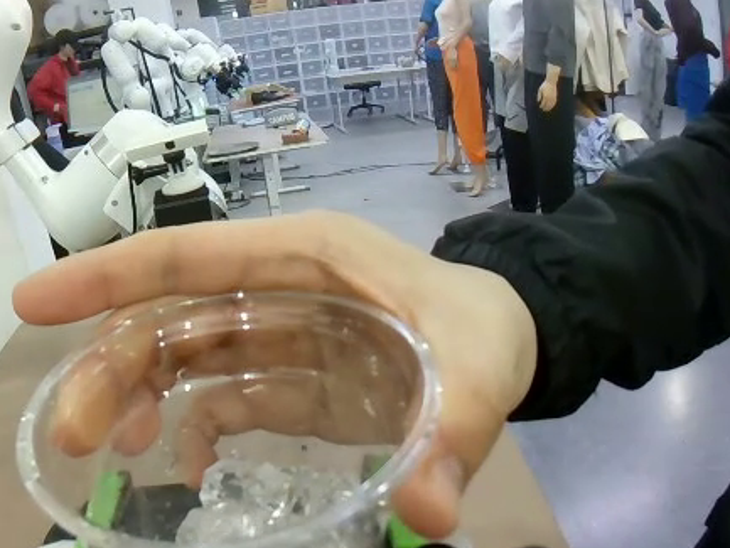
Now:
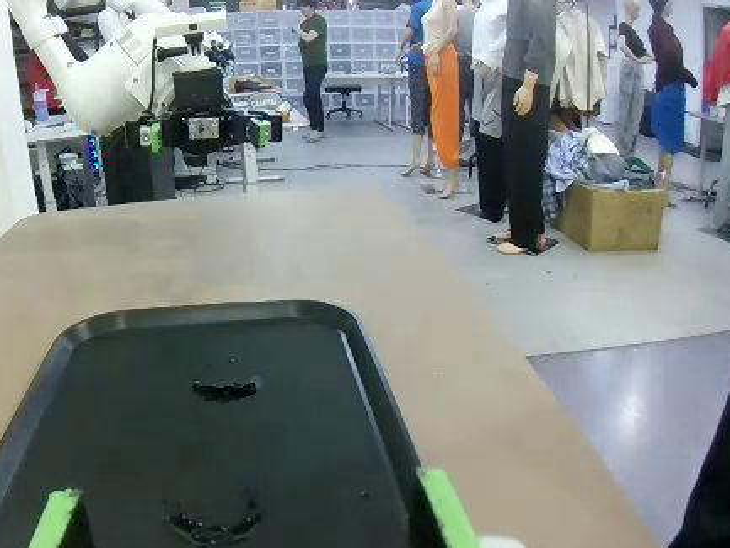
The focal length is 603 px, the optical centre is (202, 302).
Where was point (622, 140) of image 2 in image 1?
[649, 117]
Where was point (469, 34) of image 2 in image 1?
[484, 23]
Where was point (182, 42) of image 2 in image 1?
[162, 162]
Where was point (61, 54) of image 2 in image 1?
[33, 169]
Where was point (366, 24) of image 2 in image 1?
[379, 16]
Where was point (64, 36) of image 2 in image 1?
[38, 139]
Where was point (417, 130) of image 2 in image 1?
[440, 126]
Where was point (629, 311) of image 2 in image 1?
hidden
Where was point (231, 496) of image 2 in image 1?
out of view
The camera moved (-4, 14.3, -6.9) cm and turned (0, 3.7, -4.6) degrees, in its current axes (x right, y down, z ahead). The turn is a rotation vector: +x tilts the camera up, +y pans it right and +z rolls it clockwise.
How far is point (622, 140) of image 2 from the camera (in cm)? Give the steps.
Same point in image 1: (649, 117)
Lens distortion: too large to triangulate
Depth by eye ≈ 449.0 cm
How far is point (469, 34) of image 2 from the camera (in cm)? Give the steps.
Same point in image 1: (484, 23)
Lens distortion: too large to triangulate
Depth by eye ≈ 359.1 cm
